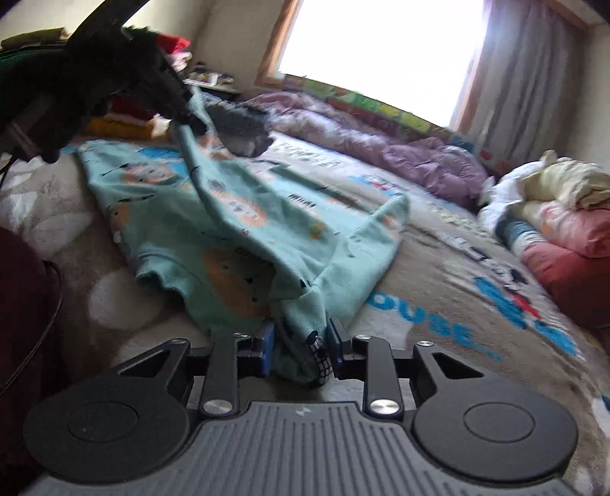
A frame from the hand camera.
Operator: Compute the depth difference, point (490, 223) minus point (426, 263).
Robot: by 50.1 centimeters
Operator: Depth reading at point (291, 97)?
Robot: About 155.6 centimeters from the camera.
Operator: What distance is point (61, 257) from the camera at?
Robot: Point (61, 257) sits about 15.5 centimeters away.
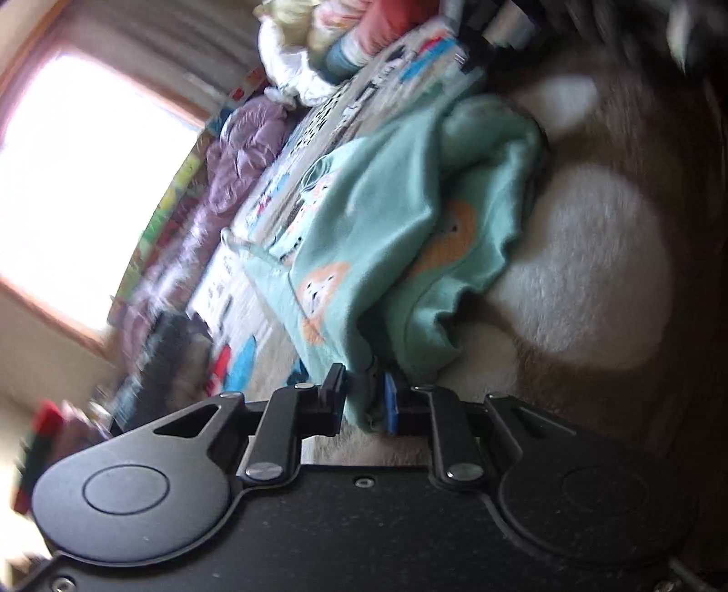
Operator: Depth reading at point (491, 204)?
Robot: About 15.2 centimeters from the camera.
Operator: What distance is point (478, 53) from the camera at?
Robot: Point (478, 53) sits about 18.4 centimeters away.
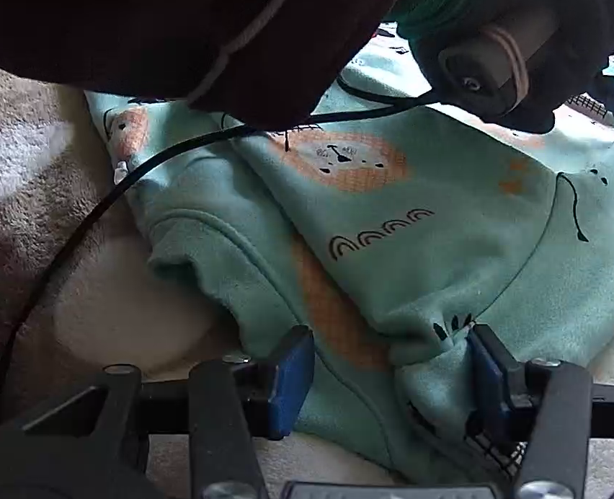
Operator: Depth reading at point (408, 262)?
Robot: About 15.9 centimeters from the camera.
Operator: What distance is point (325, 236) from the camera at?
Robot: Point (325, 236) sits about 17.3 centimeters away.
